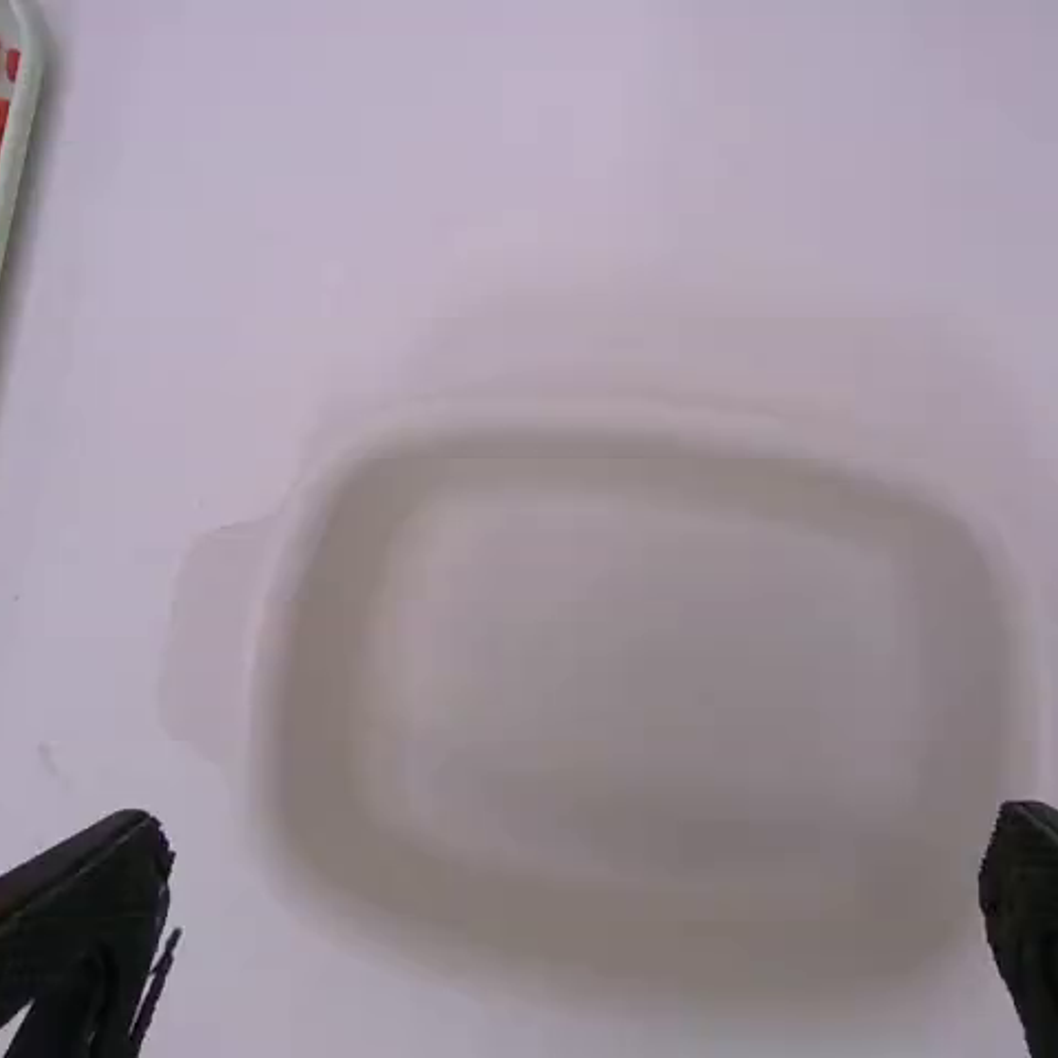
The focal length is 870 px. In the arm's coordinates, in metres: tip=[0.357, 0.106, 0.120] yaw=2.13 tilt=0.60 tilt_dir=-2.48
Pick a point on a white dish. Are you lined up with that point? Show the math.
White dish: pixel (640, 664)
Going straight down, the gripper lands at: (620, 739)
Error right in the picture ≈ 0.006 m
Error up in the picture ≈ 0.020 m
Picture right, in the arm's axes = (cos(yaw), sin(yaw)) = (cos(2.13), sin(2.13)) = (-0.531, 0.848)
Picture up, in the arm's axes = (-sin(yaw), cos(yaw)) = (-0.848, -0.531)
Move = error right * picture right + error up * picture up = 0.006 * (-0.531, 0.848) + 0.020 * (-0.848, -0.531) = (-0.020, -0.006) m
Target = tip + move = (0.357, 0.106) + (-0.020, -0.006) = (0.337, 0.100) m
Distance to move = sqrt((-0.020)^2 + (-0.006)^2) = 0.021 m
Lined up (within 0.02 m)? 0.021 >= 0.02, so no
